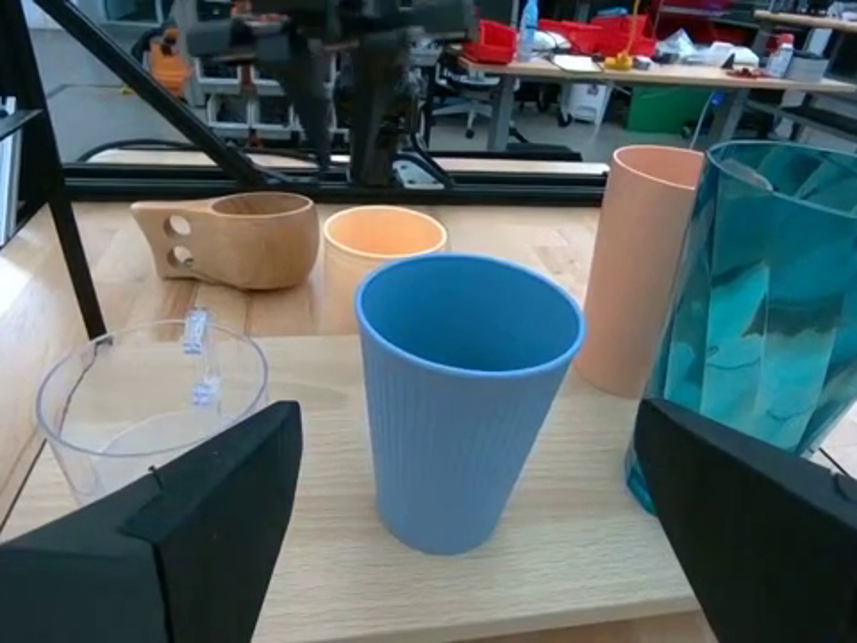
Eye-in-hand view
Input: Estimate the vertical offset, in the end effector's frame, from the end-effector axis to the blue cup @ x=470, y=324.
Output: 3.2 centimetres down.
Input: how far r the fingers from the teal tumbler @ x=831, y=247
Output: 13.9 centimetres.
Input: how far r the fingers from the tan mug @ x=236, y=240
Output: 39.1 centimetres.
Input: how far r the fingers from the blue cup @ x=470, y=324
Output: 14.2 centimetres.
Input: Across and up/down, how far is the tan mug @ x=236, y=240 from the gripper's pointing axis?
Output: 15.1 centimetres left, then 4.4 centimetres down.
